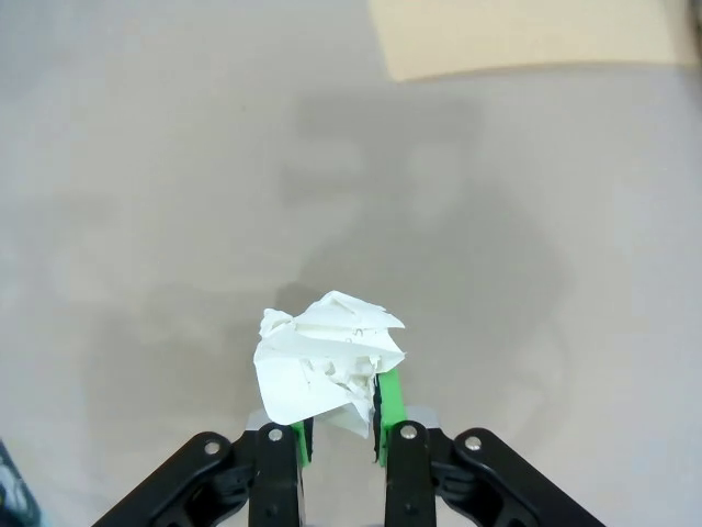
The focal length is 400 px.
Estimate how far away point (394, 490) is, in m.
0.079
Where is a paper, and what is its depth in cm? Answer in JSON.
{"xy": [318, 359], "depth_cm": 12.6}
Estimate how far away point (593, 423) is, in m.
0.193
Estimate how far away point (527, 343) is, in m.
0.183
